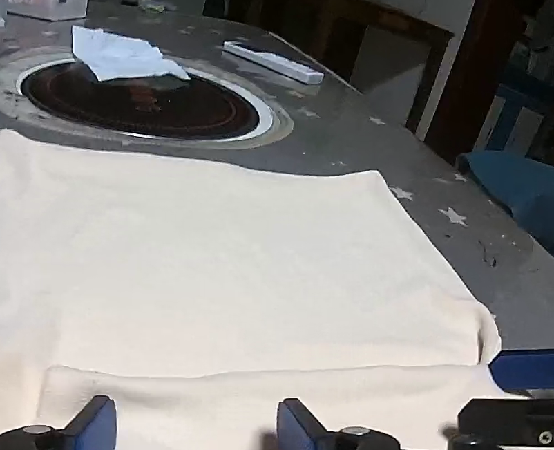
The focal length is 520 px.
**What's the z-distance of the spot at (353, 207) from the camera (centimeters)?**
The depth is 36.1 cm.

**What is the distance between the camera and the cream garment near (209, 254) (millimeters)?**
261 mm, roughly.

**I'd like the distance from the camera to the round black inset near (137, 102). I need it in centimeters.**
That's 46.5 cm.

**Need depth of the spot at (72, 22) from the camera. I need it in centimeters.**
I'd say 71.5 cm.

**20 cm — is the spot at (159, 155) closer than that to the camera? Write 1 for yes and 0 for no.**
0

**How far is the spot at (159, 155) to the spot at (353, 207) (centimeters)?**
~13.8 cm

